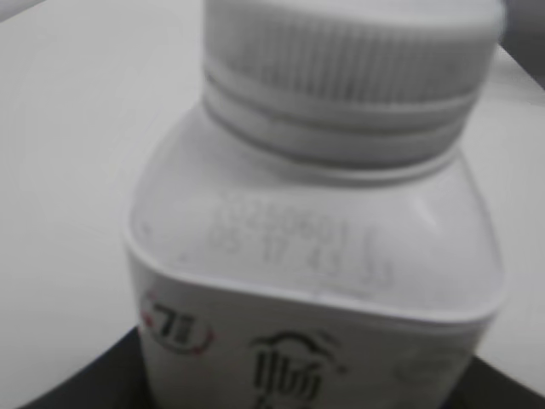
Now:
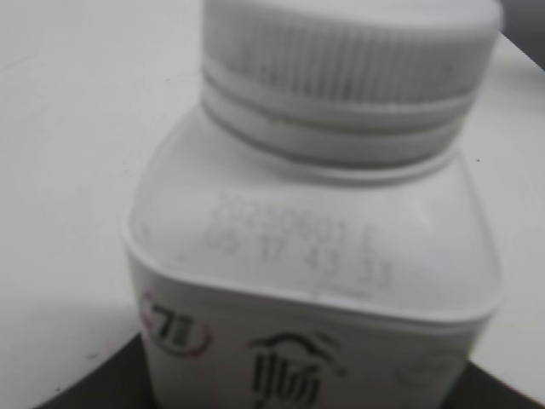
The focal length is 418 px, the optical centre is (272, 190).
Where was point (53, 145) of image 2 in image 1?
[118, 131]
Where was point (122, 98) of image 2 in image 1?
[163, 96]
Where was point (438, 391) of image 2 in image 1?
on the gripper
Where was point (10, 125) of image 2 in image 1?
[83, 118]
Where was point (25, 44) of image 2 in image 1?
[80, 55]
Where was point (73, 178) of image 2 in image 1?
[137, 154]
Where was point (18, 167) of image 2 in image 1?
[96, 147]
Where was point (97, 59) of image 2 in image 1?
[139, 66]
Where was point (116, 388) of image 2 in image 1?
on the gripper
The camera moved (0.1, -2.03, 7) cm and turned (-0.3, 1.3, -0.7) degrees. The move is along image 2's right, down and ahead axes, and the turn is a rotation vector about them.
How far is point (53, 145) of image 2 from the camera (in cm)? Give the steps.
Same point in image 1: (118, 131)
Lens distortion: small
Without the rotation = (118, 131) rotated by (0.3, -1.3, 0.7) degrees = (108, 126)
Disparity in x = 108 − 53 = 55 px
Pixels from centre = 108 − 272 = -164 px
Depth = (focal length × move right − pixels from centre × move ahead) / disparity = (418 × 0.1 − (-164) × 7) / 55 = (41.8 − (-1148)) / 55 = 1189.8 / 55 = 21.6 cm
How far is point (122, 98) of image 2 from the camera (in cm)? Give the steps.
Same point in image 1: (163, 96)
Lens distortion: small
Without the rotation = (163, 96) rotated by (0.3, -1.3, 0.7) degrees = (154, 92)
Disparity in x = 154 − 122 = 32 px
Pixels from centre = 154 − 272 = -118 px
Depth = (focal length × move right − pixels from centre × move ahead) / disparity = (418 × 0.1 − (-118) × 7) / 32 = (41.8 − (-826)) / 32 = 867.8 / 32 = 27.1 cm
